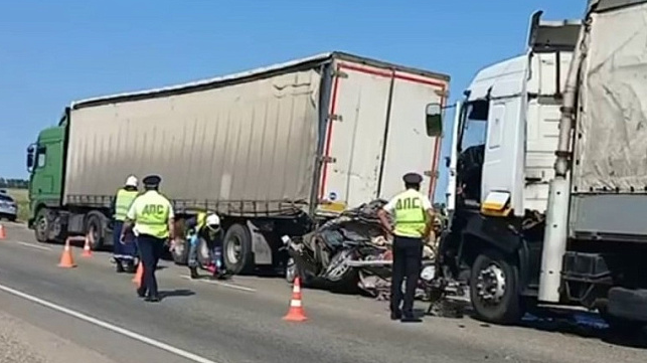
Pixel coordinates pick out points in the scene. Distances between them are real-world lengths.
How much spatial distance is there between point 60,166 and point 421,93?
1371 centimetres

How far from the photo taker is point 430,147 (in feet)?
64.8

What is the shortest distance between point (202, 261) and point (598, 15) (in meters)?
11.7

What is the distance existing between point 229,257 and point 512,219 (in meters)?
9.30

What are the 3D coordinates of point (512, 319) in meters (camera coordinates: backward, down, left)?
(-12.97, 1.69, -2.32)

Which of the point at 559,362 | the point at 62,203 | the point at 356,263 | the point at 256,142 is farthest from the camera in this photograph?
the point at 62,203

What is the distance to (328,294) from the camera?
17401 millimetres

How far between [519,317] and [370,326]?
194 centimetres

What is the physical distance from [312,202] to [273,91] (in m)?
2.68

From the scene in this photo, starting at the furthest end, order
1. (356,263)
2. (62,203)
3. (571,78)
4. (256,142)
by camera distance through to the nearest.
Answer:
(62,203) > (256,142) > (356,263) > (571,78)

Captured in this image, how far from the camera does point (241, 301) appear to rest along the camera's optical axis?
49.8 ft

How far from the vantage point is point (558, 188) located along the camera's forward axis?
11.9 metres

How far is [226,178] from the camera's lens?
2159cm

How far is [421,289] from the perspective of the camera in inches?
612

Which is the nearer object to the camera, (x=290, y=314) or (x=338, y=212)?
(x=290, y=314)

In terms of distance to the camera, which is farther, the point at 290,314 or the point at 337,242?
the point at 337,242

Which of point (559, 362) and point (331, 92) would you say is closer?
point (559, 362)

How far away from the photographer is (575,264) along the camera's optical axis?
1163cm

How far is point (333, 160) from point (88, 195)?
37.1ft

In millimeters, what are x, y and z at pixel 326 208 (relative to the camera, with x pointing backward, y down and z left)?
(-18680, 482, -53)

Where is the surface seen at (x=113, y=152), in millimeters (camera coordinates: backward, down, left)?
(-26845, -750, 5392)

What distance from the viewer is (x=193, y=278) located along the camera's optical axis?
1936cm

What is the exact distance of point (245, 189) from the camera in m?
20.8
